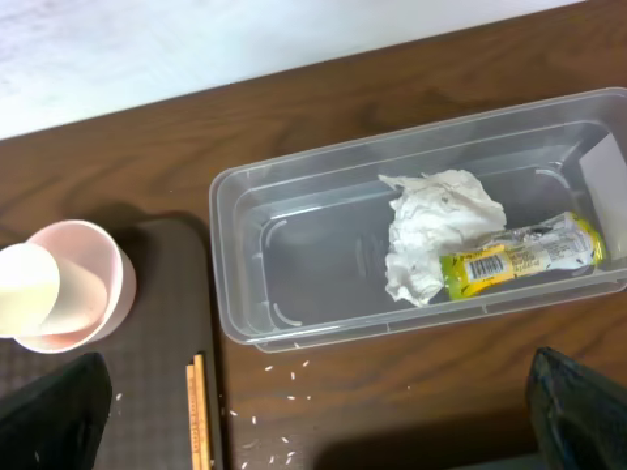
- Which of the point at (149,191) and the chopsticks located at (199,418) is at the greater distance from the camera?
- Between the point at (149,191) and the chopsticks located at (199,418), the more distant from the lens is the point at (149,191).
- Quick one: depth of the small white bowl located at (54,287)?
- The small white bowl located at (54,287) lies at roughly 331 mm from the camera.
- Work out how far the tissue located at (438,223) is from the camera's viewpoint.
- Looking through the camera, the tissue located at (438,223) is about 365 mm away.
- From the camera, how far is the point at (547,334)?
- Relative to the camera, the point at (547,334) sits at a depth of 355 mm.
- At what distance from the camera does the point at (402,33) appear?
- The distance between the lens and the point at (402,33) is 445 mm.
